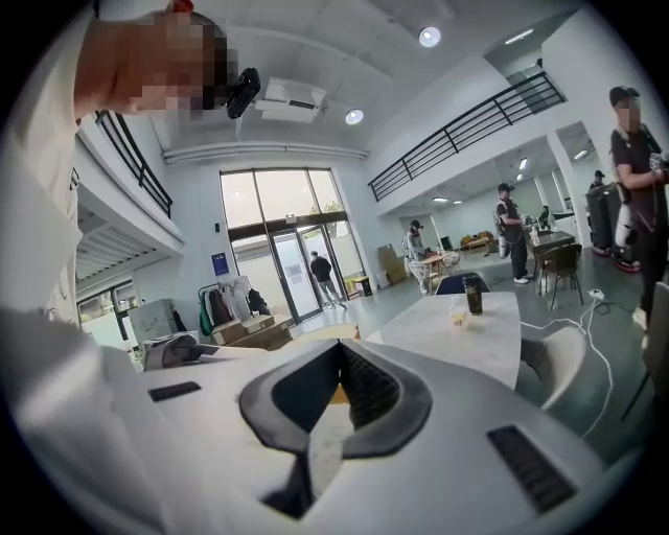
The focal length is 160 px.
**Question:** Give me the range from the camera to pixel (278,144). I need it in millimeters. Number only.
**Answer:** 3454

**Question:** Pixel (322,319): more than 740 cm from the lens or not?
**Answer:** No.

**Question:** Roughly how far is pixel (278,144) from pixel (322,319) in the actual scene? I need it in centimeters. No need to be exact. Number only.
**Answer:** 466

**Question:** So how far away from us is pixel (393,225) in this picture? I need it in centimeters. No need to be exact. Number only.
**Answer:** 541

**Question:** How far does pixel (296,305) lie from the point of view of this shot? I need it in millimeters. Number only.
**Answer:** 3828

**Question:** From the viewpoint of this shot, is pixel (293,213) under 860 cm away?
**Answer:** Yes.

